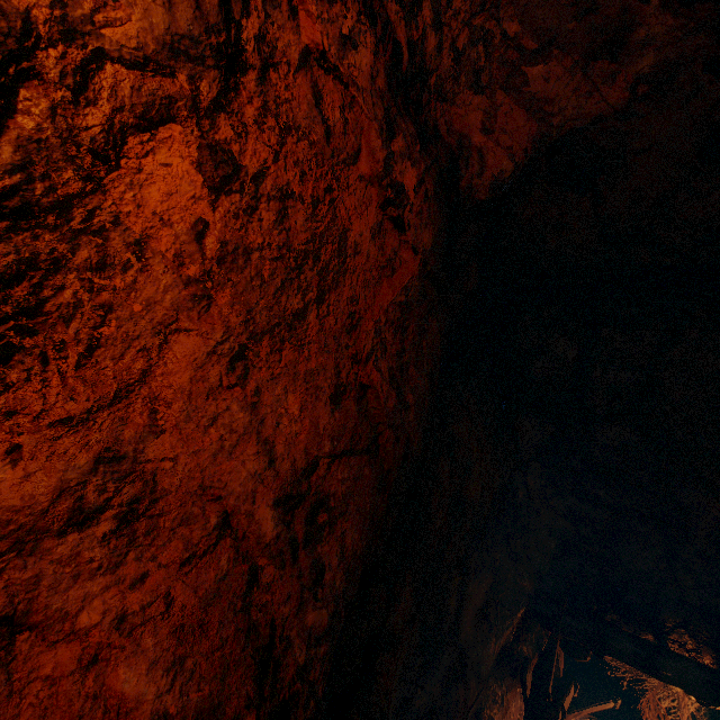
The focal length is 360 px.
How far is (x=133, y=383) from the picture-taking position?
122cm

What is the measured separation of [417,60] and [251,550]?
285 cm

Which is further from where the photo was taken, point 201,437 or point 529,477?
point 529,477

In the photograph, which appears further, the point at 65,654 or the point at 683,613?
the point at 683,613

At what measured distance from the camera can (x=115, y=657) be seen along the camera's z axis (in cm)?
98

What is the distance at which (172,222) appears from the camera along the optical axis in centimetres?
127

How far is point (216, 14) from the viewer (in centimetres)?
136

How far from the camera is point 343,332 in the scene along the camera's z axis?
6.11 feet

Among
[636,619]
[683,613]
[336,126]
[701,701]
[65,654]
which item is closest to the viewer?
[65,654]

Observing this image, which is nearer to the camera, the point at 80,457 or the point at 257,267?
the point at 80,457

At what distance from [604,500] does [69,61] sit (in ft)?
19.9

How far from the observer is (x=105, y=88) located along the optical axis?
3.76 ft

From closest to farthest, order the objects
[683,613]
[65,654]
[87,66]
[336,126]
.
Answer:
[65,654] < [87,66] < [336,126] < [683,613]

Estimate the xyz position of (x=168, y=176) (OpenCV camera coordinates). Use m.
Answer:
(-0.67, -0.65, 1.26)

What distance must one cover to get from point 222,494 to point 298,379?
0.56 metres

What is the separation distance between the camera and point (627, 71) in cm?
232

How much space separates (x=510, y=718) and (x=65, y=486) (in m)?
6.84

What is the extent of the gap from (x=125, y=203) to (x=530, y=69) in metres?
2.79

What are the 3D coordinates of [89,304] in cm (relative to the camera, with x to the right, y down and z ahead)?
(-85, -17, 113)

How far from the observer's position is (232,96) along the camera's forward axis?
142 cm

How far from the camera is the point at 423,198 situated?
2.26 m

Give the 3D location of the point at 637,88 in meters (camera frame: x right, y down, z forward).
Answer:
(1.80, -1.77, 2.34)

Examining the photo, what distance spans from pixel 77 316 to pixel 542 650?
6499mm
